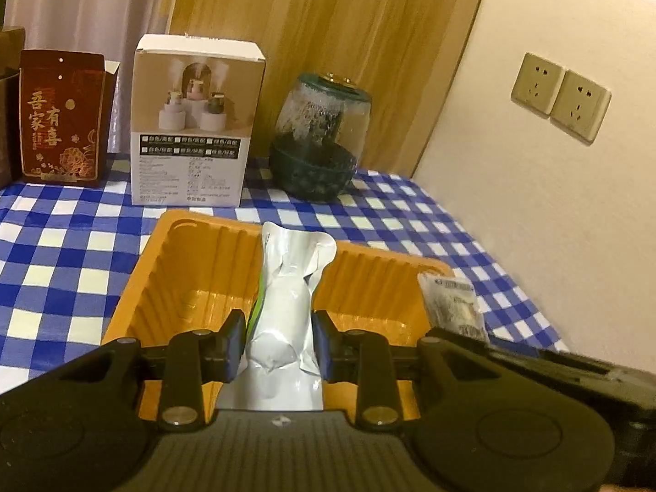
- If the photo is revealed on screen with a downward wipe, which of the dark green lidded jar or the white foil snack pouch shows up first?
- the dark green lidded jar
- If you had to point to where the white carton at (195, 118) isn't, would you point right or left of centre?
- right
